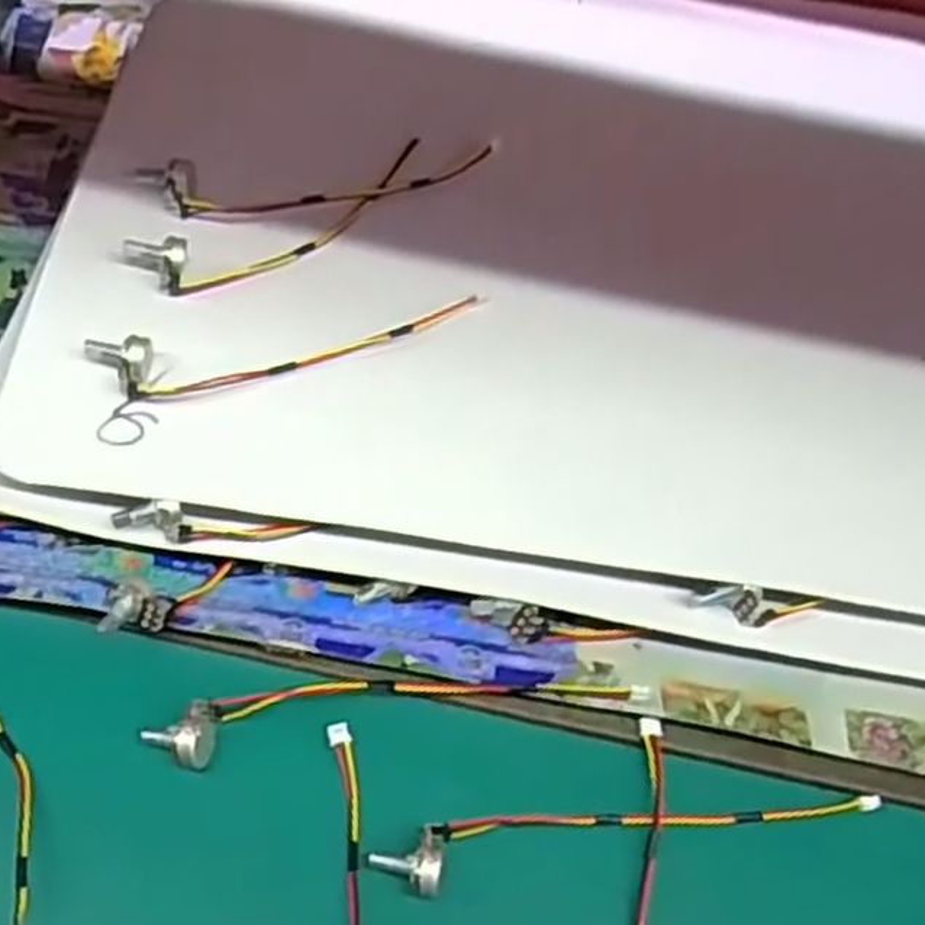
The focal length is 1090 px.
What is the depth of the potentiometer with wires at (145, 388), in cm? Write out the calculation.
Edge pixels: (84, 353), (476, 305)
Actual size ≈ 15.4 cm
Apparent size = √((476 − 84)² + (353 − 305)²) = 395 px
Distance = focal length × actual size ÷ apparent size = 1090 × 15.4 ÷ 395 = 42.5 cm
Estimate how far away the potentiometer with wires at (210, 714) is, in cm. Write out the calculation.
Edge pixels: (177, 763), (631, 689)
Actual size ≈ 16.3 cm
Apparent size = √((631 − 177)² + (763 − 689)²) = 460 px
Distance = focal length × actual size ÷ apparent size = 1090 × 16.3 ÷ 460 = 38.6 cm
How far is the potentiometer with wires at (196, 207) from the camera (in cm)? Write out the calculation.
Edge pixels: (135, 176), (497, 147)
Actual size ≈ 15.7 cm
Apparent size = √((497 − 135)² + (176 − 147)²) = 363 px
Distance = focal length × actual size ÷ apparent size = 1090 × 15.7 ÷ 363 = 47.1 cm
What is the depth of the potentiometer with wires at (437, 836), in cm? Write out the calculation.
Edge pixels: (409, 885), (874, 794)
Actual size ≈ 16.2 cm
Apparent size = √((874 − 409)² + (885 − 794)²) = 474 px
Distance = focal length × actual size ÷ apparent size = 1090 × 16.2 ÷ 474 = 37.3 cm
